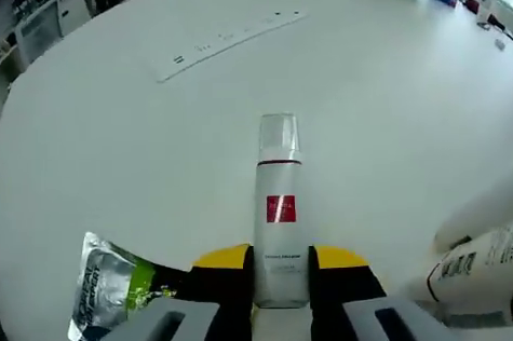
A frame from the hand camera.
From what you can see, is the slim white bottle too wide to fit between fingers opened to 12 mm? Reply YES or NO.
YES
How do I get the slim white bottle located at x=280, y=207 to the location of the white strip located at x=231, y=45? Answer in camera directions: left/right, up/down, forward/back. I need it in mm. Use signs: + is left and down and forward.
(63, -169, 191)
